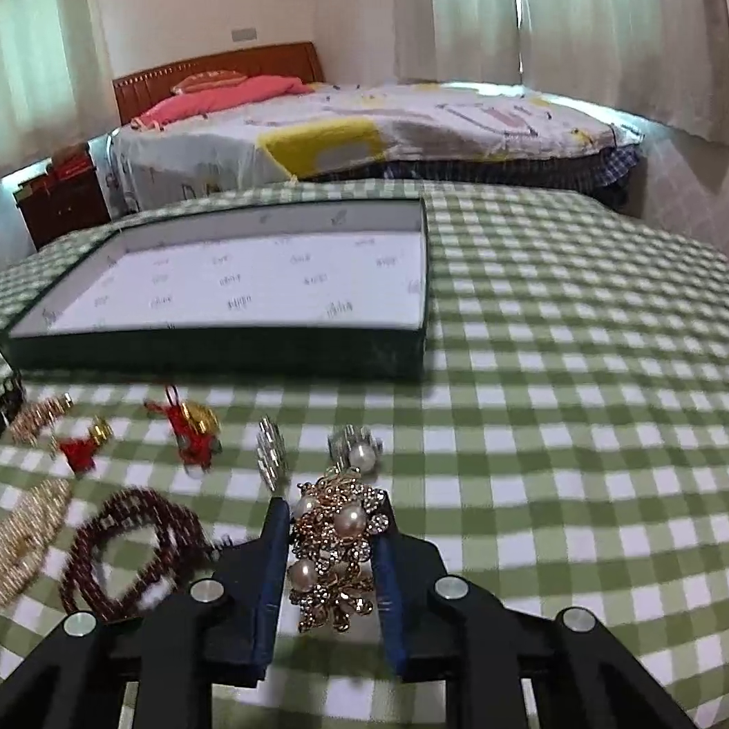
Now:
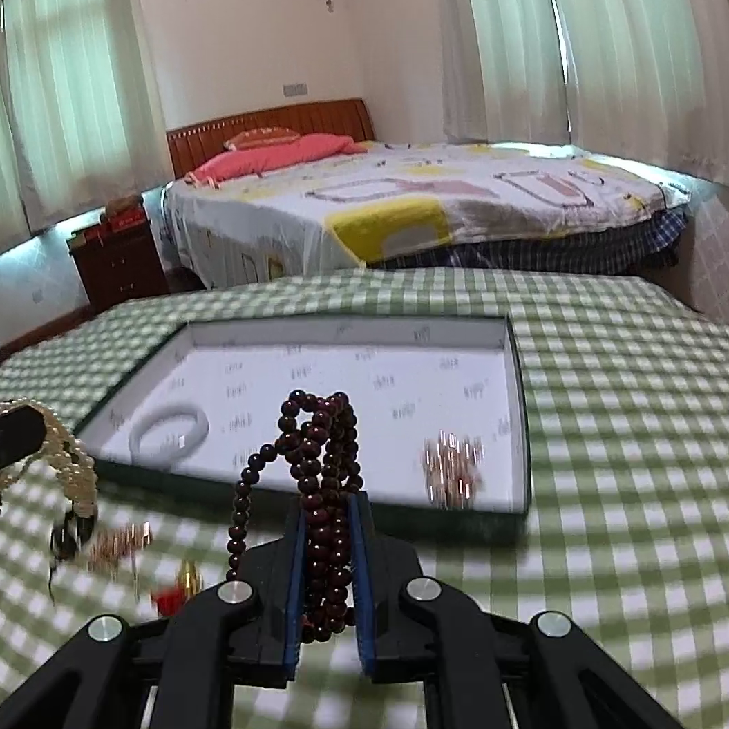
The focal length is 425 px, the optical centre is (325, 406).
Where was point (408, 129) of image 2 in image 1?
[358, 72]
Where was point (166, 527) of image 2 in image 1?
[85, 393]
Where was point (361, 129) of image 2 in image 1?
[311, 72]
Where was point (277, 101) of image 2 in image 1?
[225, 46]
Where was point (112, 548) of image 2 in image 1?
[34, 419]
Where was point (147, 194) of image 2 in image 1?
[93, 142]
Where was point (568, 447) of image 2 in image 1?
[480, 304]
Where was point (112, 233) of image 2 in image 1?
[59, 182]
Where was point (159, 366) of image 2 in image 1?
[91, 270]
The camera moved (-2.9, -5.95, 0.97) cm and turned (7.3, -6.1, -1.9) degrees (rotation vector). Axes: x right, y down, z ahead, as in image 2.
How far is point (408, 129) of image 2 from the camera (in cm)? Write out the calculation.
In image 1: (358, 72)
Lens distortion: too large to triangulate
Depth ≈ 222.9 cm
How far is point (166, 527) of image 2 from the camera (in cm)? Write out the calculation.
In image 1: (85, 393)
Lens distortion: too large to triangulate
Depth ≈ 25.6 cm
